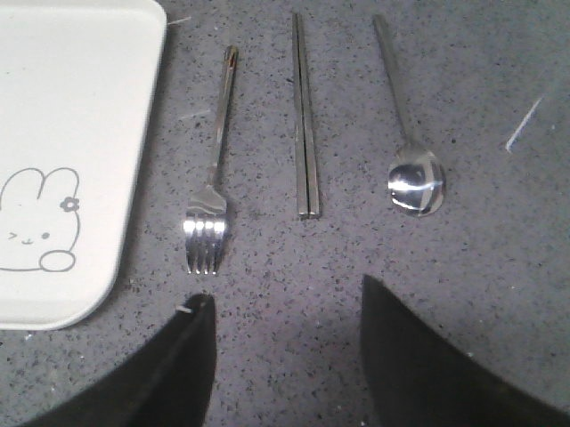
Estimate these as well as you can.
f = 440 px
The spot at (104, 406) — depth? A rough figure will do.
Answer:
7 centimetres
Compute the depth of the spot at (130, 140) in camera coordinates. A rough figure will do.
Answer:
30 centimetres
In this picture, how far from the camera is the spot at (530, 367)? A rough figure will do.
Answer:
23 centimetres
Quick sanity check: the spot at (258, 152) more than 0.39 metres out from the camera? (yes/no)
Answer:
no
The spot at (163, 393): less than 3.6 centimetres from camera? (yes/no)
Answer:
no
